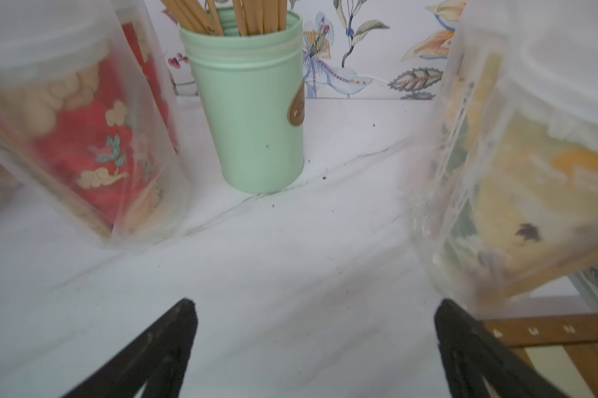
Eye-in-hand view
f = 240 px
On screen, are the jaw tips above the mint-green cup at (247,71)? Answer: no
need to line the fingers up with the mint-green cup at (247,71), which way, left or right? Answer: left
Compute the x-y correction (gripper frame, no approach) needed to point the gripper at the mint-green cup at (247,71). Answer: 5.2 centimeters to the left; 7.1 centimeters up
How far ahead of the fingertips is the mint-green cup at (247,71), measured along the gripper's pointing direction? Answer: 13.5 centimeters
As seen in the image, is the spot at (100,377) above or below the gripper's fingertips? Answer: below
